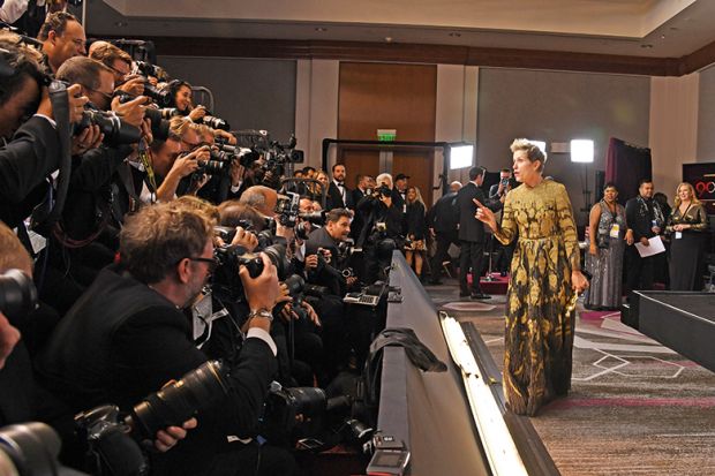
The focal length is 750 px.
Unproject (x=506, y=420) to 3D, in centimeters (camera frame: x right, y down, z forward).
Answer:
(84, 103, 425)

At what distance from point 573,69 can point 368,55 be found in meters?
3.42

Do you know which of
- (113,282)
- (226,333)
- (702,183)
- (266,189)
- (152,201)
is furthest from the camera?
(702,183)

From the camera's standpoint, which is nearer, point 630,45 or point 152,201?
point 152,201

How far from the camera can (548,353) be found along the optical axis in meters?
4.55

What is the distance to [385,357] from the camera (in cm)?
212

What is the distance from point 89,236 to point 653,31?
1024cm

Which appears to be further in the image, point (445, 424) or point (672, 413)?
point (672, 413)

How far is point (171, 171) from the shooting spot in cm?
290

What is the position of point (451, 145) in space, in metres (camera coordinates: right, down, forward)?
(1.53, -1.50, 12.28)

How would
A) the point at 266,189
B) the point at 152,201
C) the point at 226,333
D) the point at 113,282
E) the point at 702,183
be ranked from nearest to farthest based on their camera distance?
the point at 113,282 < the point at 226,333 < the point at 152,201 < the point at 266,189 < the point at 702,183

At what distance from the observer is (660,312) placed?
149cm

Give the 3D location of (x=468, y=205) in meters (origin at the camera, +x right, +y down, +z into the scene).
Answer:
(1.42, -0.41, 9.61)

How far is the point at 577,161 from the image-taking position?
1241cm

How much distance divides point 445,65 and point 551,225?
842 centimetres

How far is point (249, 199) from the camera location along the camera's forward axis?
12.1ft

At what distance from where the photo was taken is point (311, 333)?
3.81m

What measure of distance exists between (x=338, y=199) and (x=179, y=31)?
14.7 ft

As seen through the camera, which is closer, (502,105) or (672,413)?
(672,413)

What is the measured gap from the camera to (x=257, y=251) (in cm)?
244

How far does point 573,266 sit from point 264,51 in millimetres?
8857

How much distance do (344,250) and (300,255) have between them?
106 cm

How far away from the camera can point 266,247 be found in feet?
8.82
